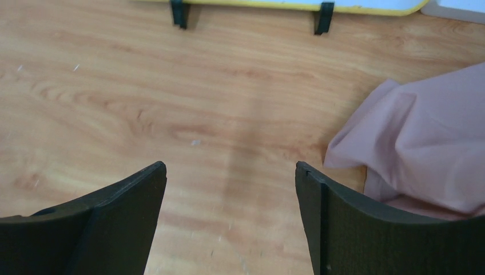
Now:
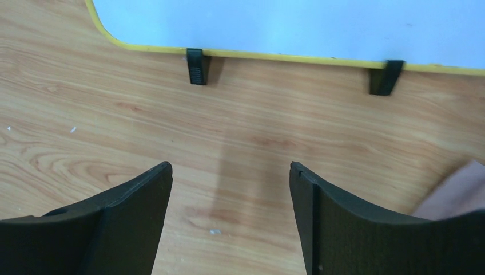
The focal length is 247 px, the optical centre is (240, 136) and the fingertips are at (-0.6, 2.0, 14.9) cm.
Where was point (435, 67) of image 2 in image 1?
[358, 8]
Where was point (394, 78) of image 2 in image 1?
[329, 18]
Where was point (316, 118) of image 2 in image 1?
[274, 53]
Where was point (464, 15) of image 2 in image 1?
out of view
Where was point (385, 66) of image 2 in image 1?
[320, 7]
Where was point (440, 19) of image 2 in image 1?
out of view
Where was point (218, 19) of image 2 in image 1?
out of view
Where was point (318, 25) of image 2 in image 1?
out of view
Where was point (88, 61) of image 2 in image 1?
[87, 12]
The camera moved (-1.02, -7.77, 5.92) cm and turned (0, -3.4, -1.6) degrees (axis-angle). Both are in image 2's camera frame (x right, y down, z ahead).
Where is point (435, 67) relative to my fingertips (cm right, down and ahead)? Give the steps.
Same point in image 1: (358, 8)
Lens distortion: small
With the camera's turn undone = (358, 8) rotated by (0, 3.4, 1.6) degrees = (380, 8)
Parallax in y = 8 - 67 = -59 px
Pixels from centre = 8 - 136 = -128 px
Depth = (focal length * move down - pixels from centre * move ahead) / parallax = (247 * (-7.77) - (-128) * 5.92) / (-59) = (-1919.19 - (-757.76)) / (-59) = -1161.43 / (-59) = 19.7 cm
Right of the camera ~ 15.8 cm
Down from the camera ~ -5.6 cm
From the fingertips = (right, down, depth) - fingertips = (15.8, -5.6, 19.7) - (-0.6, 2.0, 14.9) = (16.4, -7.6, 4.8) cm
Between the fingers? no
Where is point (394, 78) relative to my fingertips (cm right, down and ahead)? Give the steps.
Same point in image 1: (329, 18)
Lens distortion: small
With the camera's turn undone = (329, 18) rotated by (0, 3.4, 1.6) degrees = (349, 18)
Parallax in y = 18 - 78 = -60 px
Pixels from centre = 18 - 136 = -118 px
Depth = (focal length * move down - pixels from centre * move ahead) / parallax = (247 * (-7.77) - (-118) * 5.92) / (-60) = (-1919.19 - (-698.56)) / (-60) = -1220.63 / (-60) = 20.3 cm
Right of the camera ~ 12.9 cm
Down from the camera ~ -4.8 cm
From the fingertips = (right, down, depth) - fingertips = (12.9, -4.8, 20.3) - (-0.6, 2.0, 14.9) = (13.5, -6.8, 5.4) cm
Between the fingers? no
